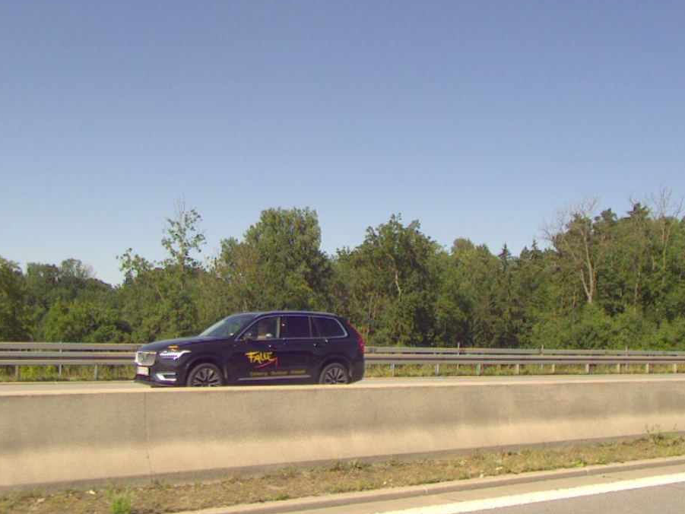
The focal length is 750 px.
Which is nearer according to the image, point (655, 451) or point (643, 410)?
point (655, 451)

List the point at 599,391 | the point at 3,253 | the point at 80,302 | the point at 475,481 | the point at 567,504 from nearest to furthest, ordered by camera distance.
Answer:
the point at 567,504 → the point at 475,481 → the point at 599,391 → the point at 3,253 → the point at 80,302

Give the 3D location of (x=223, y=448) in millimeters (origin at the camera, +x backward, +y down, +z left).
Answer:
(-7138, 1809, 1171)

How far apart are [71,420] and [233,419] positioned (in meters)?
1.67

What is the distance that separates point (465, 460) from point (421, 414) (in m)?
0.71

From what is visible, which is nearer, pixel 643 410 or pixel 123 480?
pixel 123 480

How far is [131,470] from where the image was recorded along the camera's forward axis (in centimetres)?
652

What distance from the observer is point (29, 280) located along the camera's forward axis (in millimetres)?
69133

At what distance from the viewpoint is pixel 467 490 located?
7262mm

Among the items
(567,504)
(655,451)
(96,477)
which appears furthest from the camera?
(655,451)

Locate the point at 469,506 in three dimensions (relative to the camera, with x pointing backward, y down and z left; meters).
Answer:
(-6.54, 2.10, -1.10)

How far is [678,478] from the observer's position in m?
8.15

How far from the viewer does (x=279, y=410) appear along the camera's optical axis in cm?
768

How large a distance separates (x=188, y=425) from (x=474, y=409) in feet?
12.9

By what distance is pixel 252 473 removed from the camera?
282 inches

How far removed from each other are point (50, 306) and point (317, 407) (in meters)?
74.0

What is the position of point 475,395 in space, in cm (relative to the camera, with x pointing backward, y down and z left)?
(-950, 167, -164)

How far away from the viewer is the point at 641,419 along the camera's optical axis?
11340 millimetres

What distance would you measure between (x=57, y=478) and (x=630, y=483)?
5.65 metres

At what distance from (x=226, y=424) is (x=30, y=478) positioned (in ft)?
6.61

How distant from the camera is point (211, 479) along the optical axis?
6863 mm

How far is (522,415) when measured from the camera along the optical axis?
32.5 feet

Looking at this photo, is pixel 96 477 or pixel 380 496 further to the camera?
pixel 380 496
